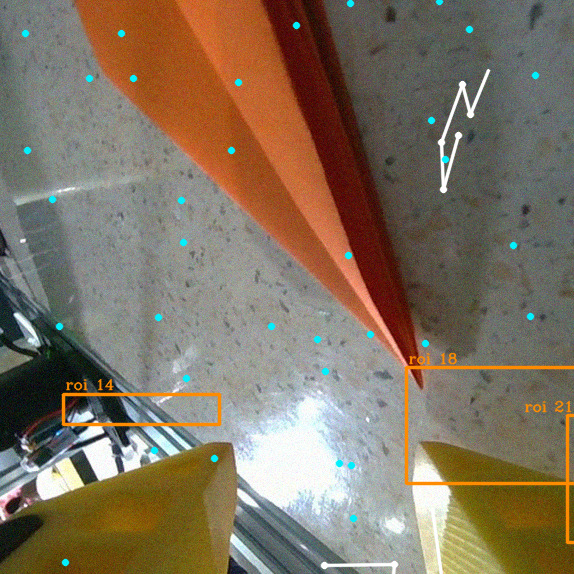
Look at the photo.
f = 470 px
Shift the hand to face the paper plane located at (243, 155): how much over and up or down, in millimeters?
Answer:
19 millimetres to the left, 53 millimetres up
